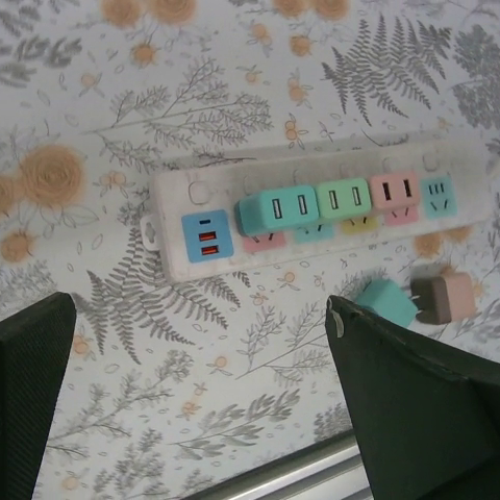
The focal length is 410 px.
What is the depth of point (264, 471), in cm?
32.3
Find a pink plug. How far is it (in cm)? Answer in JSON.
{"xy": [394, 191], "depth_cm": 27.9}
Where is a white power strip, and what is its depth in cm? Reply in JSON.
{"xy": [179, 199], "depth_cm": 28.5}
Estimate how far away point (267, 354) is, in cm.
32.9
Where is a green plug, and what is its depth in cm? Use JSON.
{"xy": [344, 199], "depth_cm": 26.8}
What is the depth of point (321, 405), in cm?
33.9
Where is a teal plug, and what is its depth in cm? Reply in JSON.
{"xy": [277, 211], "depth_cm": 25.4}
